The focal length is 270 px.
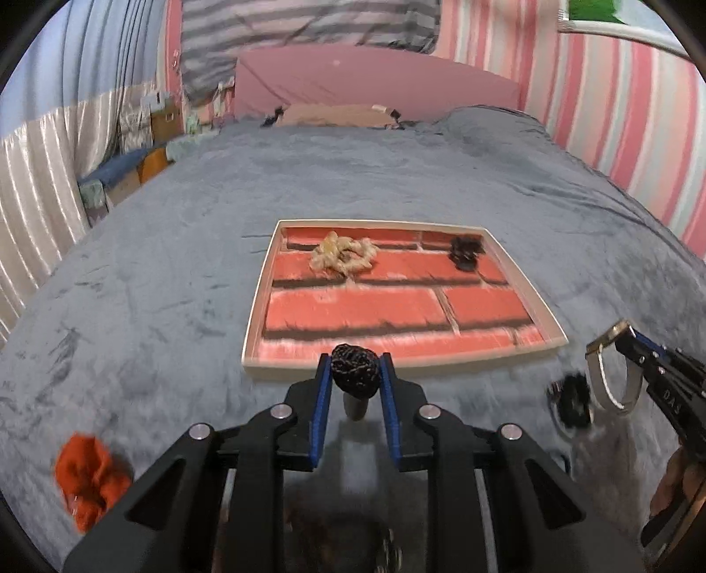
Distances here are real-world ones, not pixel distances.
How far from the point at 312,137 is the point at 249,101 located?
939mm

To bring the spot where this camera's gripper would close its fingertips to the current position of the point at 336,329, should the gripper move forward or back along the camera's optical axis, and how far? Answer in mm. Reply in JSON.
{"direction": "forward", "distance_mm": 144}

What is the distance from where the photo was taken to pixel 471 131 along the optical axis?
1.16 meters

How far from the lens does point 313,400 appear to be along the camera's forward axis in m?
0.08

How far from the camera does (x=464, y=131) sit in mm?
1190

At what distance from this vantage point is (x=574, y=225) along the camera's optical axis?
50.4cm

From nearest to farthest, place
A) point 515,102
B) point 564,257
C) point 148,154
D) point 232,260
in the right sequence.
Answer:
point 232,260
point 564,257
point 148,154
point 515,102

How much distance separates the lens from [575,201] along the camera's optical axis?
1.806ft

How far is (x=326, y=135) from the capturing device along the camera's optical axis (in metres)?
1.01

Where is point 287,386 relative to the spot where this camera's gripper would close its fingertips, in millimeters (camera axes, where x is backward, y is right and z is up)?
(-88, -58, -49)

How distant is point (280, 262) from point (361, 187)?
0.31 m

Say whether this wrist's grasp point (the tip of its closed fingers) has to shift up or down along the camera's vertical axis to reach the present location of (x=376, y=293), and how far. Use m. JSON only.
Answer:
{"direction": "up", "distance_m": 0.030}

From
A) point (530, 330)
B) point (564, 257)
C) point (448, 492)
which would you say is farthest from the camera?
point (564, 257)

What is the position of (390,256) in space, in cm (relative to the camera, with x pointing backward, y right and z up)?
(-37.8, 5.1, 4.6)

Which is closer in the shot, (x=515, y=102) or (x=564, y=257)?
(x=564, y=257)

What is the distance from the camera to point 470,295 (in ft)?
1.07

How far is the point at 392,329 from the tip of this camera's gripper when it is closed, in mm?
154

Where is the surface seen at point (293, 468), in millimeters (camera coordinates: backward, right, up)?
(-60, -16, -48)

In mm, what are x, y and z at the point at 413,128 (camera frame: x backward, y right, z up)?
(-1386, 353, 960)

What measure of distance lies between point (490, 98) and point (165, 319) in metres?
2.13

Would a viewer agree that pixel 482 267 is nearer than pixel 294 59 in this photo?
Yes

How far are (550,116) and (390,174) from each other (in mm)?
1509

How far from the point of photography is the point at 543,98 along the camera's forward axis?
1141 millimetres

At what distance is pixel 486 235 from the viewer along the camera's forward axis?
400 millimetres

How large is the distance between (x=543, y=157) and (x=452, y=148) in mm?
440

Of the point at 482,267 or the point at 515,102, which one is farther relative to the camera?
the point at 515,102

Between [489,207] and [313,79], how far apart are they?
1.50 m
